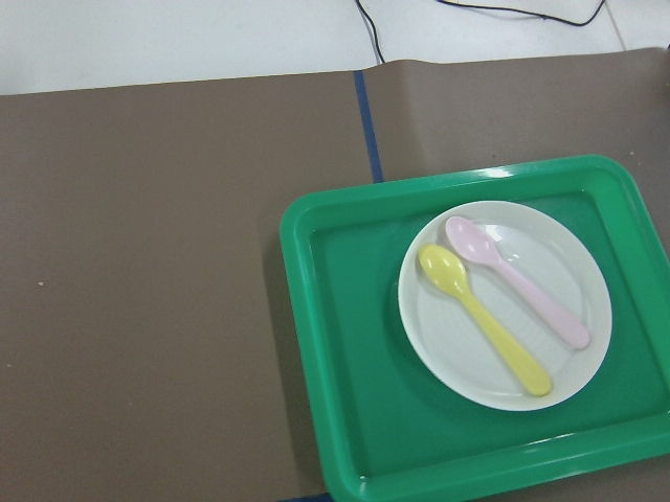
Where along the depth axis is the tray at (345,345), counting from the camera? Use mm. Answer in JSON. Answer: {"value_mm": 417}
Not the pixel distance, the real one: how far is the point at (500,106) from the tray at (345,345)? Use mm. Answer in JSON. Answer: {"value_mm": 298}
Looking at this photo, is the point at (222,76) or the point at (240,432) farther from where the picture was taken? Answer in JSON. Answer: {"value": "point at (222,76)"}
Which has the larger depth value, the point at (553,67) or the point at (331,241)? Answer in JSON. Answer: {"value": "point at (553,67)"}
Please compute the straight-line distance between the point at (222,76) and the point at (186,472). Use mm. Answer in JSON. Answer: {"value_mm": 420}
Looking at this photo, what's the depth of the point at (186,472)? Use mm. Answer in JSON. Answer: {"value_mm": 383}
